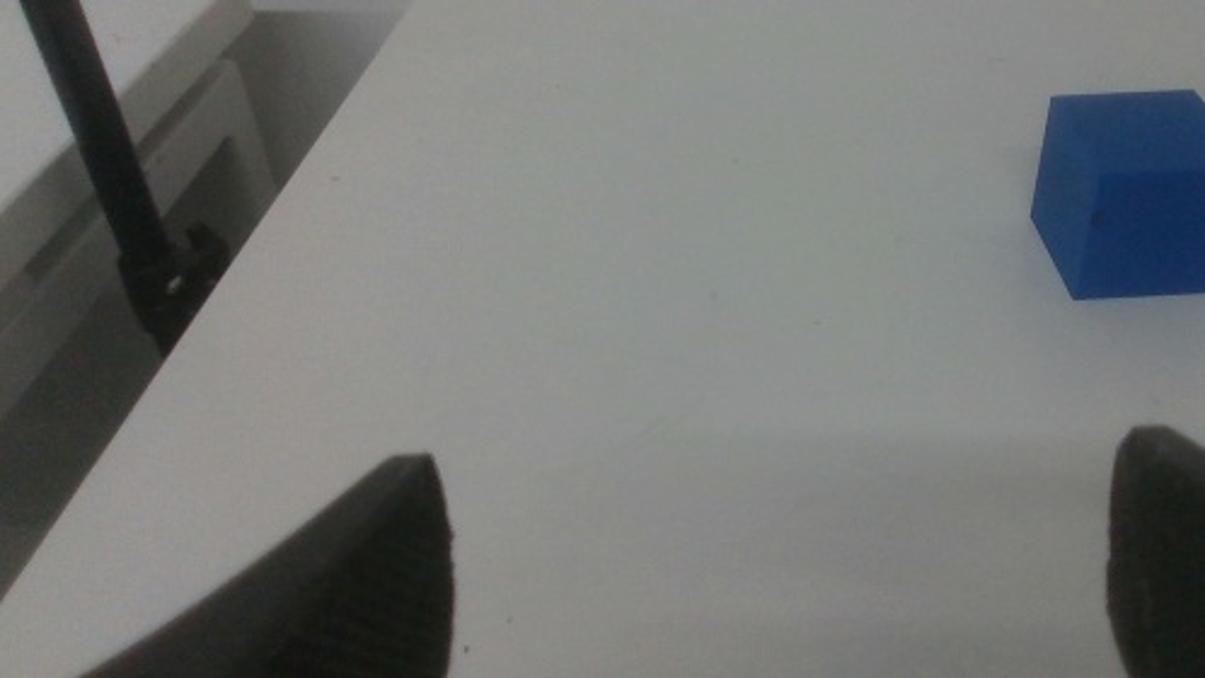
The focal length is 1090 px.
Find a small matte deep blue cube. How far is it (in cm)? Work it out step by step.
Location: (1145, 180)
Endpoints: (1138, 92), (1147, 293)
Span in the image = √((1147 - 1138)² + (293 - 92)²) = 201 px
Real span ≈ 6.8 cm
Distance from the camera = focal length · real span / span in the image = 1090 · 6.8 / 201 = 36.9 cm
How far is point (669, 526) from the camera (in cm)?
29.1
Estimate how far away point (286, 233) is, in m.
0.41
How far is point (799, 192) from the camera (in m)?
0.42
